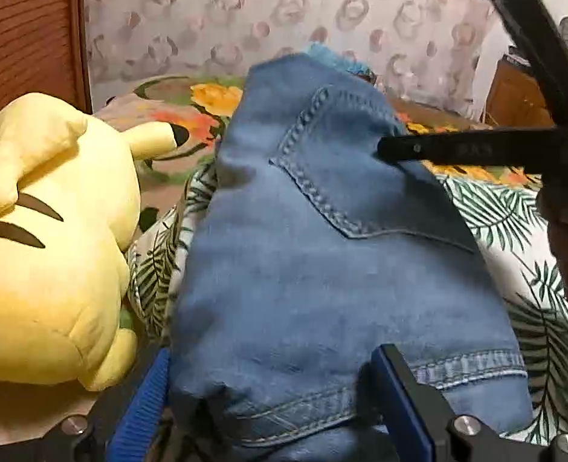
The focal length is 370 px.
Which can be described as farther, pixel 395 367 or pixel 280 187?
pixel 280 187

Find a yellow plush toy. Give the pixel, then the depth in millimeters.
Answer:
[38, 247], 283 millimeters

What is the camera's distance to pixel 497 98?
1.87m

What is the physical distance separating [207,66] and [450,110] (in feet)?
4.53

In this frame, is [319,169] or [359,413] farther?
[319,169]

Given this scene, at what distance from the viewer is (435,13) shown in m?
1.62

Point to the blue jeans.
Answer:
(310, 277)

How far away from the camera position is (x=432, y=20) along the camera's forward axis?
164.3 cm

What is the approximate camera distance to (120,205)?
1.440ft

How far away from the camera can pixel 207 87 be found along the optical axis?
1077 millimetres

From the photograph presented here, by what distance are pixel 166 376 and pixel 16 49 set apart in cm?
75.1

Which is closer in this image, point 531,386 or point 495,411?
point 495,411

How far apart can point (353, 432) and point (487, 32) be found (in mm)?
2274

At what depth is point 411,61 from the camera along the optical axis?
5.883 ft

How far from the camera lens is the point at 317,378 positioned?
109mm

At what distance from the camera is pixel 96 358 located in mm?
309

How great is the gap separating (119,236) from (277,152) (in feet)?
0.98

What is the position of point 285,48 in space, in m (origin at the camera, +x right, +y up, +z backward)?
(0.014, 0.927, -1.731)

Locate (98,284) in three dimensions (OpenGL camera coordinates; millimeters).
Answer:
(-184, -51, -336)
